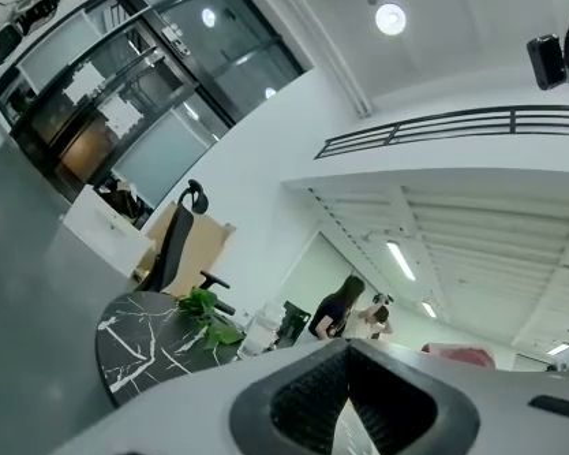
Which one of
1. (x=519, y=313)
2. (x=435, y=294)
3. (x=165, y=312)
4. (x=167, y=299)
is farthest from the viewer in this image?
(x=435, y=294)

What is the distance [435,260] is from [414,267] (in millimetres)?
408

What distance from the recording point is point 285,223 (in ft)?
12.49

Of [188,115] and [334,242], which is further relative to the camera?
[334,242]

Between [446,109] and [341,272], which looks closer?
[446,109]

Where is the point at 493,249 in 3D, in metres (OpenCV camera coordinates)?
(2.592, 0.258, 1.725)

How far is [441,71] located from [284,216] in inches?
154.79

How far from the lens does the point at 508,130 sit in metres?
1.16

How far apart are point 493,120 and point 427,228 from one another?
1.65 metres

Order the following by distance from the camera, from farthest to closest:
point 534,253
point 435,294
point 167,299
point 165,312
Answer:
point 435,294
point 534,253
point 167,299
point 165,312

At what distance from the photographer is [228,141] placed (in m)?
3.22

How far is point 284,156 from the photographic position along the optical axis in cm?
366.4

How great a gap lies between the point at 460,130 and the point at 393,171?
1093 mm

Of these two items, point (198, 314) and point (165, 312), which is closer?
point (165, 312)

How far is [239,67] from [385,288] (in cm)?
635.2

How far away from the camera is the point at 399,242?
2718 millimetres

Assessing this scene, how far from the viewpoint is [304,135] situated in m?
3.79

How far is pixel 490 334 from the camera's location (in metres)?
3.08

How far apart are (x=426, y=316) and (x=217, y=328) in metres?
6.22

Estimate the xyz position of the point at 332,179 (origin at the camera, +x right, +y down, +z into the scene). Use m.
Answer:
(0.615, -0.645, 2.662)

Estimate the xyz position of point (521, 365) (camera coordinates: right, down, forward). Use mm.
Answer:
(5853, 3714, 2336)

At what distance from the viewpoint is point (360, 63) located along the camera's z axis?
3.45m

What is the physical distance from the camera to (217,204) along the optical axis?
3.24 metres
